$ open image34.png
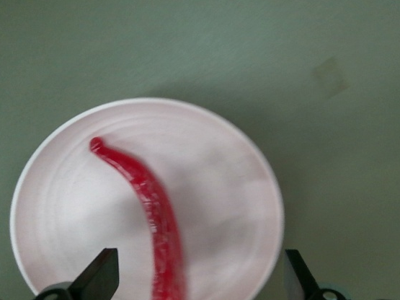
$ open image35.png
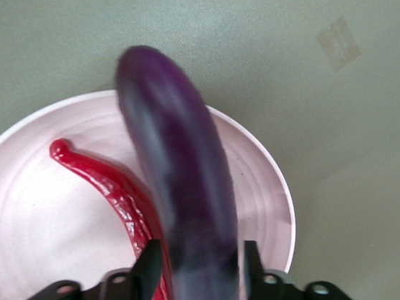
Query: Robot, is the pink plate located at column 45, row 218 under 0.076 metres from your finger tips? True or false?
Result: False
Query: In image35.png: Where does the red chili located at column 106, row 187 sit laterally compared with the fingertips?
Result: 0.059 metres left, approximately.
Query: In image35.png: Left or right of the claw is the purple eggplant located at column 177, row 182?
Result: Left, judging by the image.
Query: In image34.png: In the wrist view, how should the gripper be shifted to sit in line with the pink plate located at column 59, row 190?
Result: Move 0.113 metres left and 0.027 metres up to align with the pink plate located at column 59, row 190.
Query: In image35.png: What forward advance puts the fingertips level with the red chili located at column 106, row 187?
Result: 0.008 metres in the pointing direction.
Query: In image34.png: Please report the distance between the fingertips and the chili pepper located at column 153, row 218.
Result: The fingertips are 0.068 metres from the chili pepper located at column 153, row 218.
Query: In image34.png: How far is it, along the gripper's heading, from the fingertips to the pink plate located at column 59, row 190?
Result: 0.051 metres forward.
